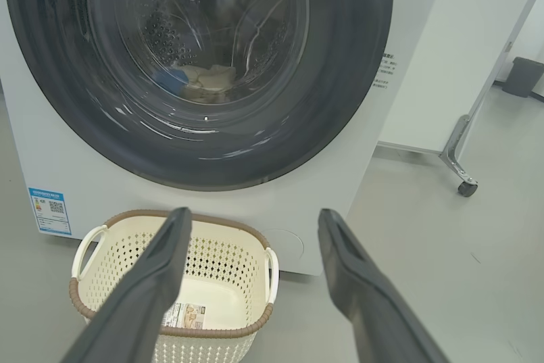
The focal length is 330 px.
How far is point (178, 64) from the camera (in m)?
0.53
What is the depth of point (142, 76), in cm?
51.9
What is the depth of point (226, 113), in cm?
53.3
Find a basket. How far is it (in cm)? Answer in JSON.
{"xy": [228, 290], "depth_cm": 65.2}
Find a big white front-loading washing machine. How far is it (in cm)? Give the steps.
Position in the image: (204, 51)
Opposite edges: (7, 104), (390, 104)
Size in pixels = 390 - 7 = 383 px
Actual size ≈ 60.0 cm
Distance = focal length * actual size / size in pixels = 330 * 60.0 / 383 = 51.7 cm
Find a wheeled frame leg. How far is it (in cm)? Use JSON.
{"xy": [468, 185], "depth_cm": 115.1}
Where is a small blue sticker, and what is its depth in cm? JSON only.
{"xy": [48, 200], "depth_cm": 62.0}
